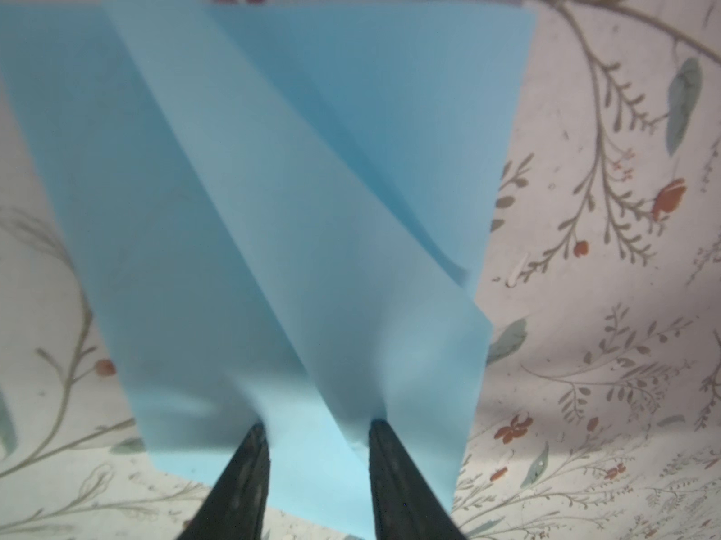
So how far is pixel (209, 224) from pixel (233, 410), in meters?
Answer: 0.053
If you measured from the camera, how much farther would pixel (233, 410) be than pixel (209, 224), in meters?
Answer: 0.023
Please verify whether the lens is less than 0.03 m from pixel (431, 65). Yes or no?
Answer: No
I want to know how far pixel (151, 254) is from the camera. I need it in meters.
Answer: 0.060
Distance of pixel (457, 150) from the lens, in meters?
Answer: 0.074
